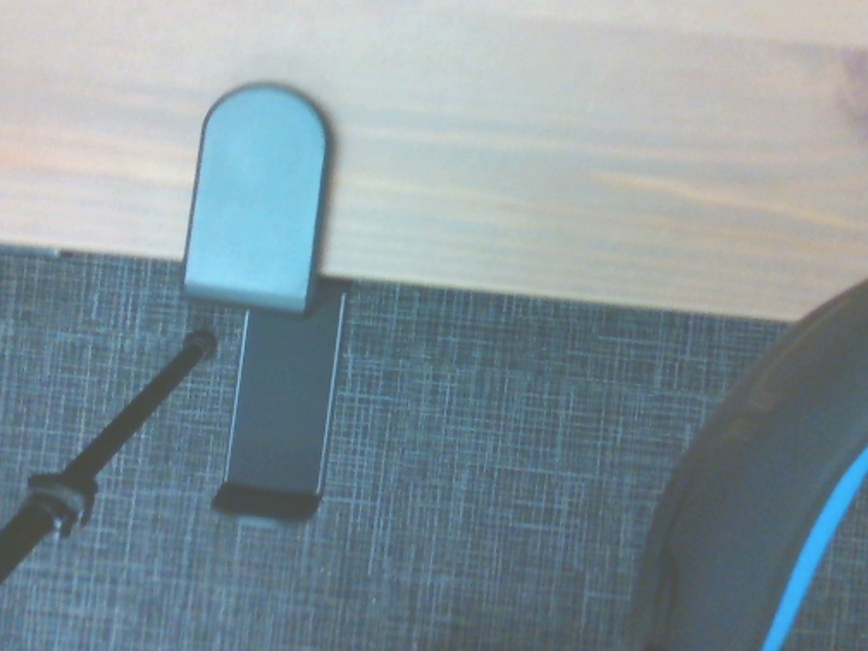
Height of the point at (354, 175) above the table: 0 mm.
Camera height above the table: 314 mm.
